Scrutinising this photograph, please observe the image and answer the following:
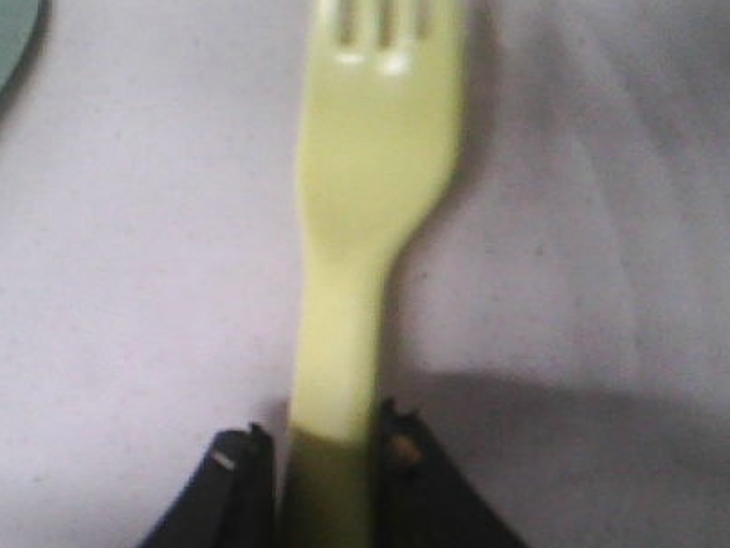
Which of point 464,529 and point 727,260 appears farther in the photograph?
point 727,260

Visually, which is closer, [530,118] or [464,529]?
[464,529]

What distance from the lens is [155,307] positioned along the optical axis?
13.7cm

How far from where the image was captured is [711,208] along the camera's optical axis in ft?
0.42

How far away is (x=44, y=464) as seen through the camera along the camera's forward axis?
0.14 metres

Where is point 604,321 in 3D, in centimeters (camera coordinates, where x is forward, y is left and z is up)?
(13.5, -3.5, -0.7)

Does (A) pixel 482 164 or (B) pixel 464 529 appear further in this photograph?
(A) pixel 482 164

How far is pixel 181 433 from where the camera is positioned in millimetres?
136

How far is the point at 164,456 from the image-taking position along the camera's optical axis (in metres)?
0.14

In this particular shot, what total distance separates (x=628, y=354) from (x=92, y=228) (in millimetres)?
84

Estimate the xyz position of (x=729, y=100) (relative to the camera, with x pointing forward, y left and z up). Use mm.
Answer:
(128, -51, 24)

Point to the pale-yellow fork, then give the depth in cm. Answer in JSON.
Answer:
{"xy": [375, 146], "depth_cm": 12.3}

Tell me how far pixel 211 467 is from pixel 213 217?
4.9 cm

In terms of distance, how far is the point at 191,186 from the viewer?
0.14 metres

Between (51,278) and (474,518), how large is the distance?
8.1 centimetres

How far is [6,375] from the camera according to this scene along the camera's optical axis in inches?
5.41

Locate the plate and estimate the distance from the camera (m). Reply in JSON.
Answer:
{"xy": [637, 200], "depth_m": 0.134}

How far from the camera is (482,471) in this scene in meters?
0.13

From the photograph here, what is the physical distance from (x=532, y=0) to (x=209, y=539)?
9.4cm
